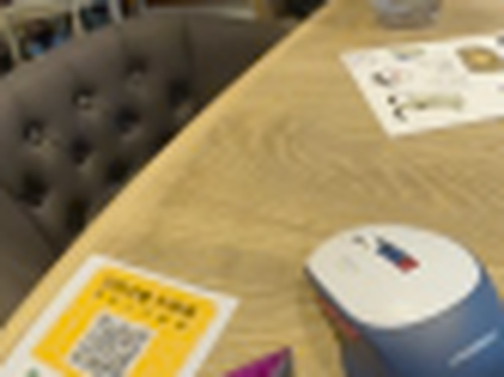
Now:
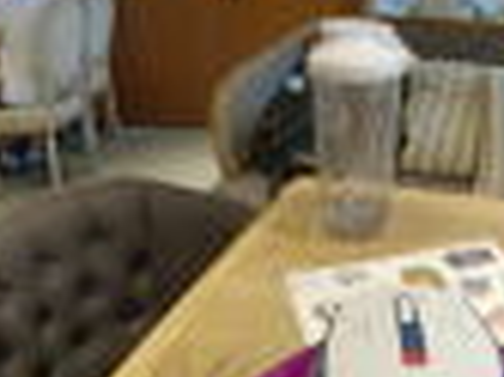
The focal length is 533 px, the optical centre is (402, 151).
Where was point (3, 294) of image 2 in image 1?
[39, 131]
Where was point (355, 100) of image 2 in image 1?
out of view
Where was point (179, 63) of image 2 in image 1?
out of view
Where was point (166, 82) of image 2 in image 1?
out of view
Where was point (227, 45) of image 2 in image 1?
out of view
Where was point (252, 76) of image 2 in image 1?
out of view
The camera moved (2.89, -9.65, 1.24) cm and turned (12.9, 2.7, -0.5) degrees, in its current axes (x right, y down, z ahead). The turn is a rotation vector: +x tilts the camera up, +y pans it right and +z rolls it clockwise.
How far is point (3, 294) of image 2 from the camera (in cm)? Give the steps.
In image 1: (39, 131)
Lens distortion: too large to triangulate
Depth by eye ≈ 53.8 cm
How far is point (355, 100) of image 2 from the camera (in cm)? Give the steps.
In image 1: out of view, so can't triangulate
Depth by eye ≈ 49.6 cm
